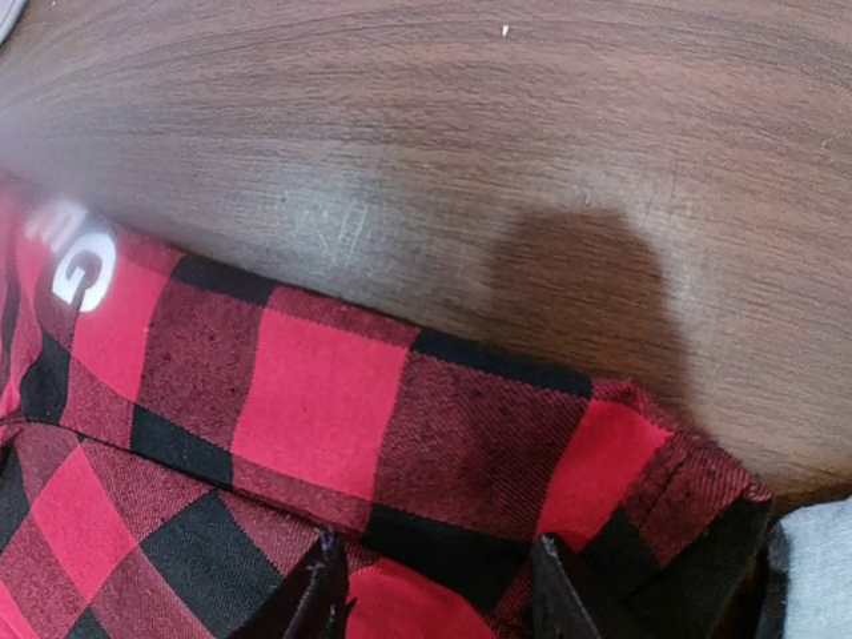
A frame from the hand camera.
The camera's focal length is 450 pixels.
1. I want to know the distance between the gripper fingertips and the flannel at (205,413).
Something like 0.067 meters.
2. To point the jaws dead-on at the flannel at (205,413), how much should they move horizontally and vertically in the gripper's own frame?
Move 0.059 meters to the left and 0.024 meters up.
